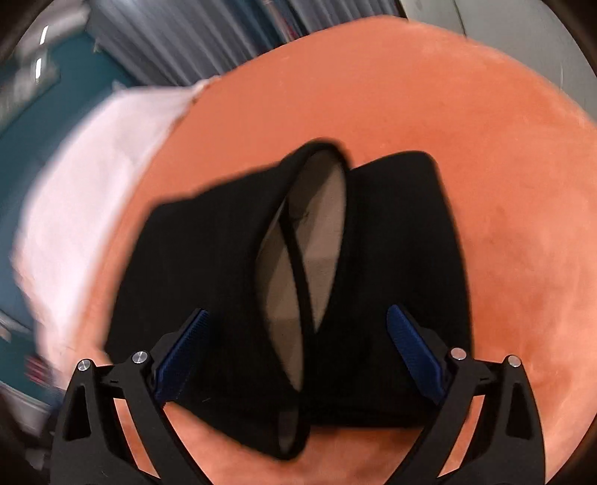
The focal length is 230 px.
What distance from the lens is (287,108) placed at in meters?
0.344

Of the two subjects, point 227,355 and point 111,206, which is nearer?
point 227,355

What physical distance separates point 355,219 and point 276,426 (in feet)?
0.463

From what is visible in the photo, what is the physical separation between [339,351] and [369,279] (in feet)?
0.148

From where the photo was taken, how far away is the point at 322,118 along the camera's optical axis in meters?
0.270

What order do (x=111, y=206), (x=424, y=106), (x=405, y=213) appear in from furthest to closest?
(x=111, y=206) → (x=424, y=106) → (x=405, y=213)

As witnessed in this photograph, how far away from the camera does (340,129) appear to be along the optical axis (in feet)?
0.793

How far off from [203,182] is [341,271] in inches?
11.59

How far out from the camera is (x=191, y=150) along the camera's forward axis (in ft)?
1.583

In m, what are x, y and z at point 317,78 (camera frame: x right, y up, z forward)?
(0.038, 0.330, 0.369)

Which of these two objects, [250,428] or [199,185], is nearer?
[250,428]

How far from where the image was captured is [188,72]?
4.782ft

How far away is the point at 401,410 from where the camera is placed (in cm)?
8.8

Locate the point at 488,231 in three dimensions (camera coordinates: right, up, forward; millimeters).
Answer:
(129, 10, 117)

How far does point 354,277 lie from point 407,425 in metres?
0.098

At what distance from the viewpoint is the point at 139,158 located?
0.699 metres

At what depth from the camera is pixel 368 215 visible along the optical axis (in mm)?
153

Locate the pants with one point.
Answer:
(209,261)
